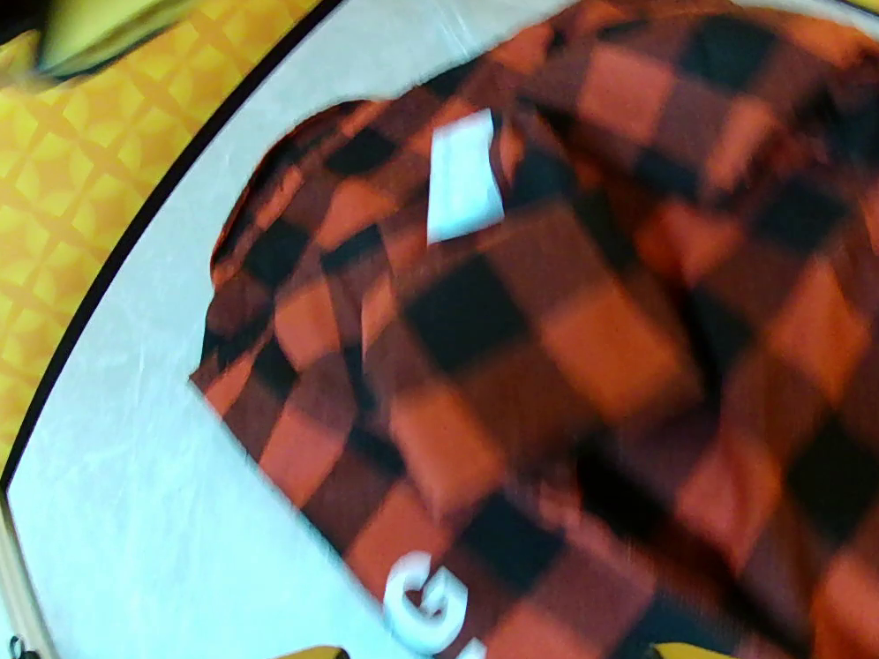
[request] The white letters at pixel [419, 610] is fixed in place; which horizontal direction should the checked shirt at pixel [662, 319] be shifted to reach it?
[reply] Left
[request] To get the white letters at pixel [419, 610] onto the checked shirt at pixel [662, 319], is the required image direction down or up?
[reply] Up
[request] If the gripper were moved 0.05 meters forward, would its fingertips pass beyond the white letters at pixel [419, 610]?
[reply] No
